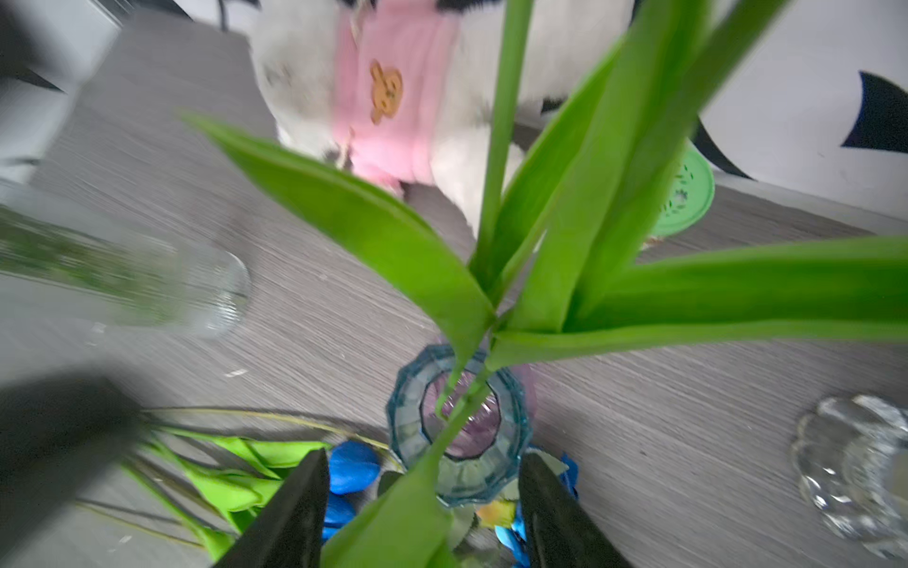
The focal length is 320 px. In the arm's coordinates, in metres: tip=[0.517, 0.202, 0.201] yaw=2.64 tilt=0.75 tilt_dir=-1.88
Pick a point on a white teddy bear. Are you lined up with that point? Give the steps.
White teddy bear: pixel (376, 79)
Spot straight below the gripper: (476, 411)
Error right in the picture ≈ -0.067 m
Error up in the picture ≈ 0.235 m
Picture right, in the arm's axes = (cos(yaw), sin(yaw)) = (cos(2.64), sin(2.64)) = (-0.877, 0.481)
Picture up, in the arm's axes = (-sin(yaw), cos(yaw)) = (-0.481, -0.877)
Move = error right · picture right + error up · picture up = -0.067 · (-0.877, 0.481) + 0.235 · (-0.481, -0.877) = (-0.054, -0.238) m
New position = tip + move = (0.517, 0.202) + (-0.054, -0.238) = (0.463, -0.036) m
Distance to move = √((-0.054)² + (-0.238)²) = 0.244 m
Lined up (within 0.02 m)? 0.244 ≥ 0.02, so no
